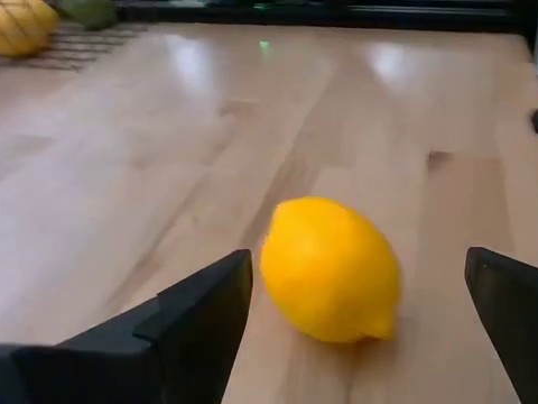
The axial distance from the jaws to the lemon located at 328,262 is 18 mm.
